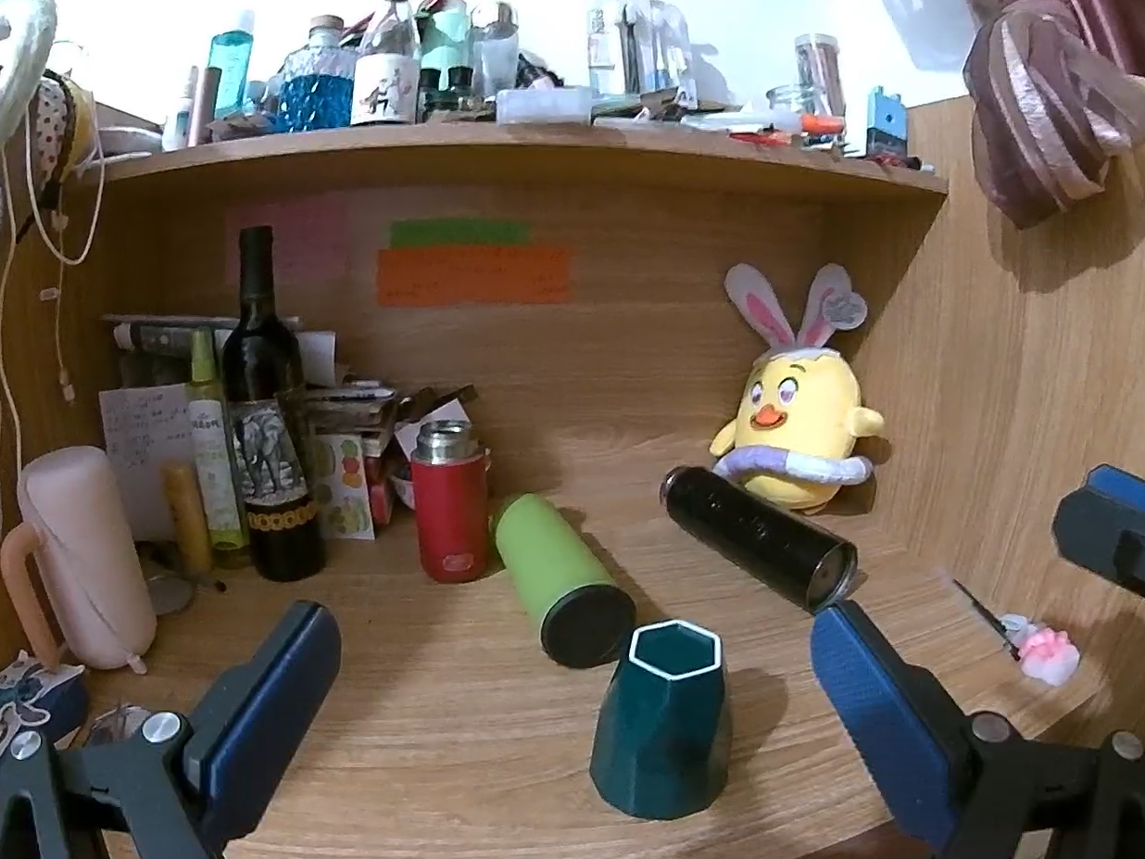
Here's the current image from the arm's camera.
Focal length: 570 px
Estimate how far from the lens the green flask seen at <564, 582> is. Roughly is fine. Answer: 36 centimetres
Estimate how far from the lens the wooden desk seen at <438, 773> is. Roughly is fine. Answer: 27 centimetres
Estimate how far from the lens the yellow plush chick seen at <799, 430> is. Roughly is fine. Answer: 54 centimetres
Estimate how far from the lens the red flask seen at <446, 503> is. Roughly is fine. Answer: 44 centimetres
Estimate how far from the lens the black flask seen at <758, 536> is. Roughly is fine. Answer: 45 centimetres
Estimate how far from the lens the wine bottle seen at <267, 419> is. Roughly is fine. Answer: 40 centimetres
